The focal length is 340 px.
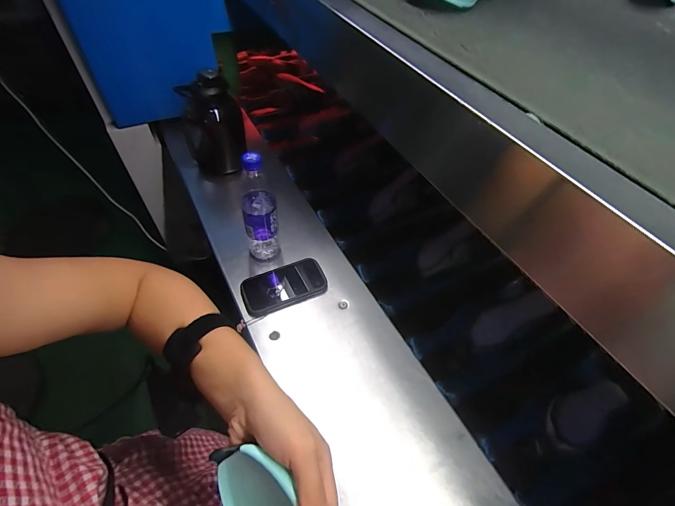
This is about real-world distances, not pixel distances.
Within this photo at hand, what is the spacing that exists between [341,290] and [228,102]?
1.555 feet

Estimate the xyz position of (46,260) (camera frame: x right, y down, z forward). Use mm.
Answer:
(-239, 6, 280)

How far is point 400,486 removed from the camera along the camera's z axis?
475 mm

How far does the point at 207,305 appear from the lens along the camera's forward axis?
14.69 inches

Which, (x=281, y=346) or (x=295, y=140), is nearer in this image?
(x=281, y=346)

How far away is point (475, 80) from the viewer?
13.00 inches

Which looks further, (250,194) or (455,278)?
(455,278)

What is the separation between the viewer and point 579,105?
1.084ft

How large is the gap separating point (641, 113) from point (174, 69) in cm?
144.4

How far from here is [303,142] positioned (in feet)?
3.559

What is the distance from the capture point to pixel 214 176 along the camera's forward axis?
886 millimetres

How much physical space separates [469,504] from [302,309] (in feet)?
1.253

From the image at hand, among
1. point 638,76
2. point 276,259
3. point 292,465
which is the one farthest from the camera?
point 276,259

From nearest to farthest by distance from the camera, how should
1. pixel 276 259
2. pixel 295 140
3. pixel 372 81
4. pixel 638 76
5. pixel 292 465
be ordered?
pixel 292 465 < pixel 638 76 < pixel 276 259 < pixel 372 81 < pixel 295 140

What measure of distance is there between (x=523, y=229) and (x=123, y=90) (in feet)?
5.349

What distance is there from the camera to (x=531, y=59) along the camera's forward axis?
0.384m

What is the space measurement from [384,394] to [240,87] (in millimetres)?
1161

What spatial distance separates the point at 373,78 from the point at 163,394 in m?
0.922

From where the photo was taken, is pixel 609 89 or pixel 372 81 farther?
pixel 372 81

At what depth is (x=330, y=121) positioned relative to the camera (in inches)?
41.92

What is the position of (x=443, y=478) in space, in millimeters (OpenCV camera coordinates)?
(151, 319, 482)

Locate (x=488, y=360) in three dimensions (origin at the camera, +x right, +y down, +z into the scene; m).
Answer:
(0.284, 0.203, 0.642)

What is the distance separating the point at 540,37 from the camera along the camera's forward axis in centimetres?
42.5
